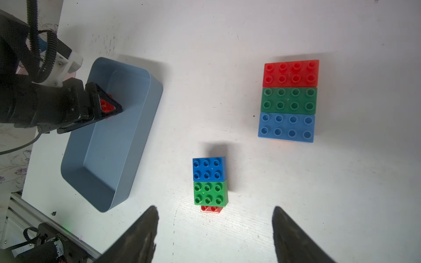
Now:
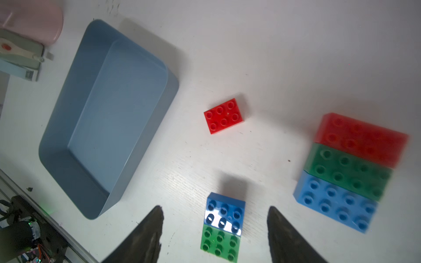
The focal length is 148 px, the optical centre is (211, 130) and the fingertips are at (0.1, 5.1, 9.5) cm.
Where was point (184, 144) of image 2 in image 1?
[173, 130]
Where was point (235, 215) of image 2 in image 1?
[215, 164]
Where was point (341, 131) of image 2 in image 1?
[273, 72]
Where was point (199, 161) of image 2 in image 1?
[187, 140]
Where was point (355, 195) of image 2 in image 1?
[296, 114]
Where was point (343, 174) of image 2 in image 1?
[283, 101]
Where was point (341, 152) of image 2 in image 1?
[278, 87]
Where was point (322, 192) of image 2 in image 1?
[272, 121]
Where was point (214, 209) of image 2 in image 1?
[199, 165]
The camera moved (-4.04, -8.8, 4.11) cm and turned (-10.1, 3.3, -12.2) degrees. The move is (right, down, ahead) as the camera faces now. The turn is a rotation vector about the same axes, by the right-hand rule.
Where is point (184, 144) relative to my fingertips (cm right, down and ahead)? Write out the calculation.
Match in image 1: (173, 130)
Lens distortion: small
With the camera's turn undone = (173, 130) rotated by (10.1, -3.3, 12.2) degrees = (167, 94)
Disparity in y = 94 - 144 = -50 px
Pixels from centre = 94 - 130 = -36 px
Depth = (focal length * move down - pixels from centre * move ahead) / disparity = (148 * (-8.8) - (-36) * 4.11) / (-50) = (-1302.4 - (-147.96)) / (-50) = -1154.44 / (-50) = 23.1 cm
Right of the camera ≈ -4.2 cm
Down from the camera ≈ 2.0 cm
Offset = (right, down, depth) - fingertips = (-4.2, 2.0, 23.1) - (0.1, 5.1, 9.5) = (-4.3, -3.1, 13.6) cm
Would the fingertips close on that exact spot? no
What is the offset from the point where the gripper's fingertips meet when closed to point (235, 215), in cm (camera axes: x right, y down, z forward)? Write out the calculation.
Match in image 1: (215, 164)
Lens distortion: small
With the camera's turn undone = (215, 164) rotated by (10.1, -3.3, 12.2) degrees = (202, 137)
Disparity in y = 137 - 215 = -78 px
Pixels from centre = 137 - 130 = 7 px
Depth = (focal length * move down - pixels from centre * move ahead) / disparity = (148 * (-8.8) - 7 * 4.11) / (-78) = (-1302.4 - 28.77) / (-78) = -1331.17 / (-78) = 17.1 cm
Right of the camera ≈ 2.8 cm
Down from the camera ≈ 9.2 cm
Offset = (right, down, depth) - fingertips = (2.8, 9.2, 17.1) - (0.1, 5.1, 9.5) = (2.7, 4.1, 7.6) cm
Would the fingertips close on that exact spot? no
